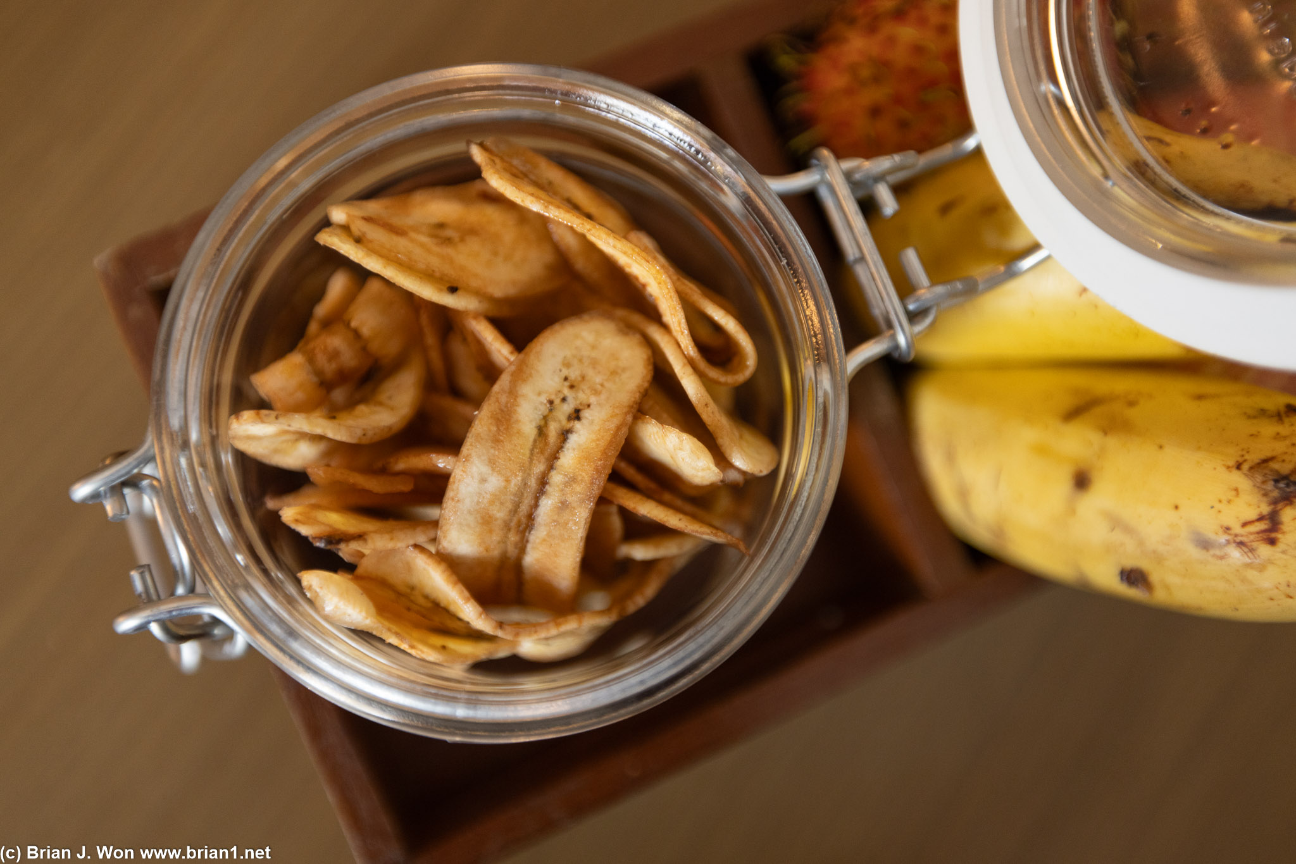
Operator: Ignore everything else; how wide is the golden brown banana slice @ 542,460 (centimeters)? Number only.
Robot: 2.1
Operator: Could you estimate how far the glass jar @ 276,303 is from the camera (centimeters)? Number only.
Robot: 17.4
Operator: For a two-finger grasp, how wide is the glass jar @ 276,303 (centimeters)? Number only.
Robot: 10.5
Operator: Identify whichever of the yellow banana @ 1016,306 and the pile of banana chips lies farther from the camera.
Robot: yellow banana
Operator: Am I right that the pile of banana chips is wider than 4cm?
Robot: Yes
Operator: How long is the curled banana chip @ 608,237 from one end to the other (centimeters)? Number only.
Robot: 5.1
